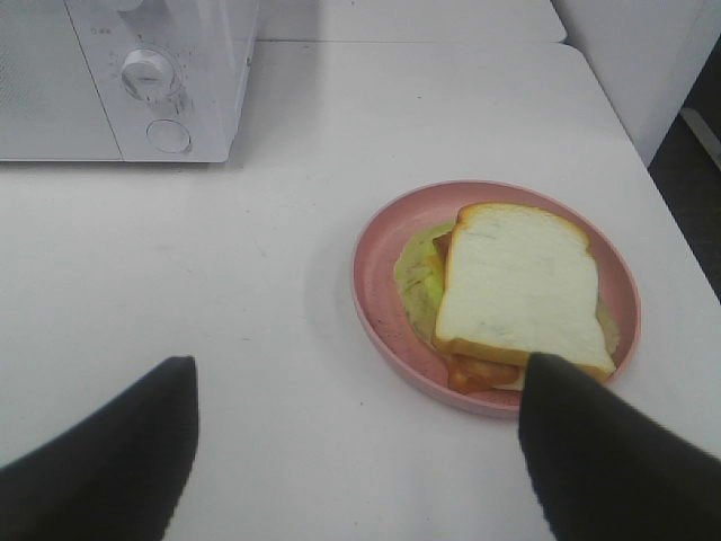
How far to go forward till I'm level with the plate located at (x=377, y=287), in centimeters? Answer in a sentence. The plate located at (x=377, y=287) lies ahead of the gripper tips, along the gripper axis, by 29.1 cm.
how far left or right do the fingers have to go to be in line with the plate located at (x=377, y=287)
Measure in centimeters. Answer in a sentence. Taken left-right from the claw, the plate located at (x=377, y=287) is located 2.0 cm right.
